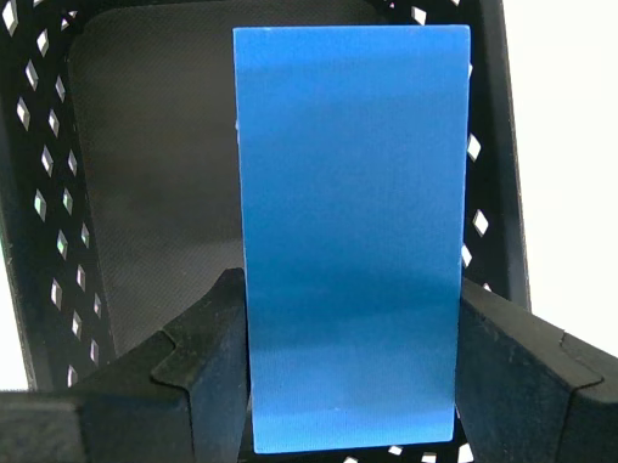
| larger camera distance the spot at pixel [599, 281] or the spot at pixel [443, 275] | the spot at pixel [599, 281] |
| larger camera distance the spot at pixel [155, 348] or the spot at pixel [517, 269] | the spot at pixel [517, 269] |
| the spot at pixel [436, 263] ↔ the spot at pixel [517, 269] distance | 6.9 cm |
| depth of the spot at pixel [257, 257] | 8.4 cm |
